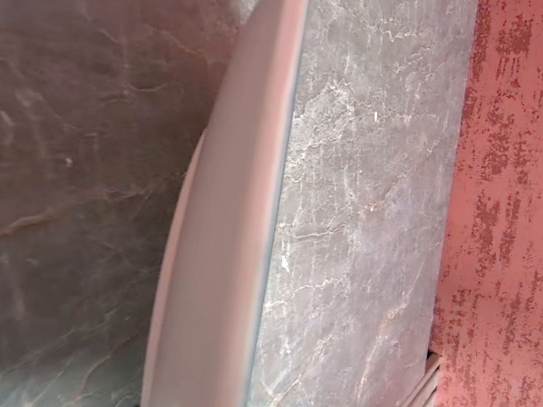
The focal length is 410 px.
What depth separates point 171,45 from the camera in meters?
0.14

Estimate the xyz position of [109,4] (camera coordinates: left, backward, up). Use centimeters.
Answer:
(4.9, -11.8, 5.7)

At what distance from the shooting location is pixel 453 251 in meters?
0.65

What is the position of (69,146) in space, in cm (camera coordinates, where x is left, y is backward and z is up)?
(5.9, -11.2, 1.6)

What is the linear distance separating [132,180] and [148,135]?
16mm

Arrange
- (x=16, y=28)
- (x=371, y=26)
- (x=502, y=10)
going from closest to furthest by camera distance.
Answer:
(x=16, y=28), (x=371, y=26), (x=502, y=10)

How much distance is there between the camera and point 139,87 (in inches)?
5.22

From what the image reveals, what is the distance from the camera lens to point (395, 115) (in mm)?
361

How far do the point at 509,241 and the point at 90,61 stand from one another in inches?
23.97

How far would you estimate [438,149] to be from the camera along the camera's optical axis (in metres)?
0.49

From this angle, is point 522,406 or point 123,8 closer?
point 123,8

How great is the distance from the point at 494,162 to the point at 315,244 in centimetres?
43.1

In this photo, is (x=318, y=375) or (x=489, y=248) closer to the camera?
(x=318, y=375)

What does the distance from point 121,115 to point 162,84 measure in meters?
0.02

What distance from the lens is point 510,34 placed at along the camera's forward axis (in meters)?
0.60

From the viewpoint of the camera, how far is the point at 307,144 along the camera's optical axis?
0.794 ft

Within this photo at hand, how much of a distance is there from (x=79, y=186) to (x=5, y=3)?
0.05 metres

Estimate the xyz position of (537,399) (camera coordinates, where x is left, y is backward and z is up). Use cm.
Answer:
(-30.3, -61.3, -22.0)

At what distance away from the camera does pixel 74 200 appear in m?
0.12

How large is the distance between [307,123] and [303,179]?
29mm

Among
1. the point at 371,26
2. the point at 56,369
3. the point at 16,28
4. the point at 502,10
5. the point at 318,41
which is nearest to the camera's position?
the point at 16,28

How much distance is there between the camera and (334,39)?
0.25 m

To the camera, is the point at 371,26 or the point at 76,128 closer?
the point at 76,128
